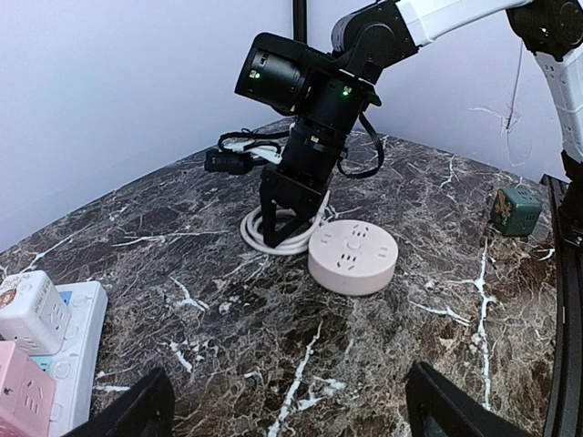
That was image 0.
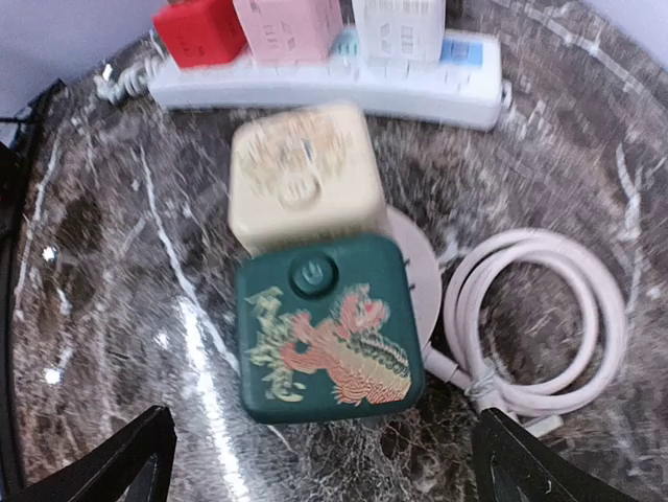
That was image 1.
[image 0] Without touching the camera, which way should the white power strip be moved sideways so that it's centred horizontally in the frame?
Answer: right
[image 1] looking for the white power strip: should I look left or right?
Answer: right
